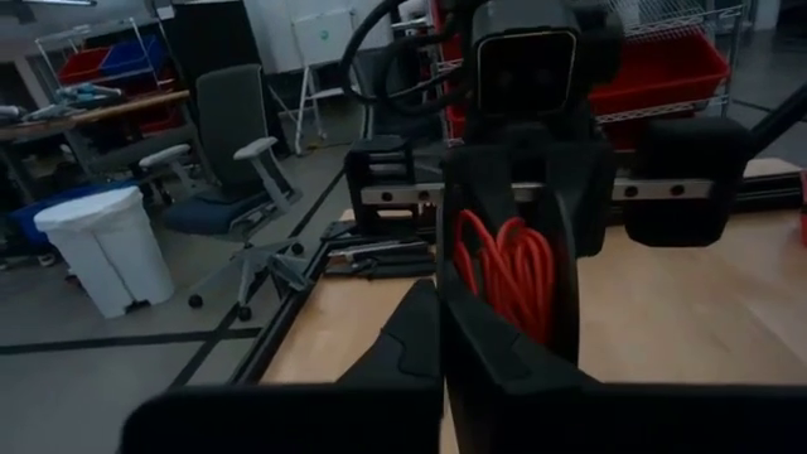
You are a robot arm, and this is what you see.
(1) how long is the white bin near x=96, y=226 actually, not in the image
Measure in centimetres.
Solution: 61.6 cm
